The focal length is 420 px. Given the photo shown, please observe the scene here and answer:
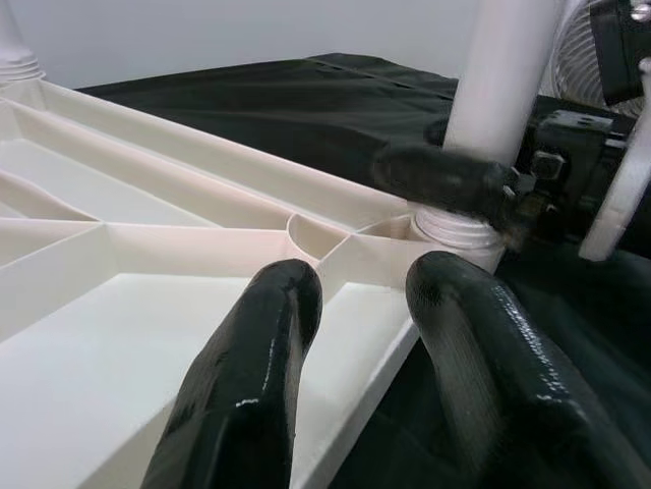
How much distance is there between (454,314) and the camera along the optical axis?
0.073 meters

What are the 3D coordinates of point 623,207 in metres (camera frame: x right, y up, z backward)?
(0.110, 0.014, -0.153)

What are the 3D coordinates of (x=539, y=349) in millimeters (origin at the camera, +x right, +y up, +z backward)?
(32, -16, -62)

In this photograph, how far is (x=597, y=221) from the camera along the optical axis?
16.1cm

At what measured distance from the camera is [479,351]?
0.205 feet

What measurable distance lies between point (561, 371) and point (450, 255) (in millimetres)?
40

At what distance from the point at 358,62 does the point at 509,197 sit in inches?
28.65

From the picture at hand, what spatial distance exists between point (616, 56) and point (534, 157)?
0.045m

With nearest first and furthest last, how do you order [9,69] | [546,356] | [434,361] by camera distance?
1. [546,356]
2. [434,361]
3. [9,69]

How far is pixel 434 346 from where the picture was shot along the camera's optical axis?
0.082 metres

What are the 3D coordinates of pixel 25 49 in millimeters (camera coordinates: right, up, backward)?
(-244, 156, -329)

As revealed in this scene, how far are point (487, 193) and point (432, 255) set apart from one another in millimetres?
75

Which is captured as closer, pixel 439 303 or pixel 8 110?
pixel 439 303

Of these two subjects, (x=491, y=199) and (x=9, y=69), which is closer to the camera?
(x=491, y=199)

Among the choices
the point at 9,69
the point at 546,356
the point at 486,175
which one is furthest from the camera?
the point at 9,69

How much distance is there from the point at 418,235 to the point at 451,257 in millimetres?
94

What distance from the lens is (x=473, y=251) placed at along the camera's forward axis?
0.182m

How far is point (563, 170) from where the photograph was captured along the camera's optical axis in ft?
0.550

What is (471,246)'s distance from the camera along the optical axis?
0.181m

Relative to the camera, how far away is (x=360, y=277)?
18.8 centimetres

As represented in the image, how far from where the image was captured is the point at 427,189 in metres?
0.172

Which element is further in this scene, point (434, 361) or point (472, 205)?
point (472, 205)

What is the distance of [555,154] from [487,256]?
1.99 inches
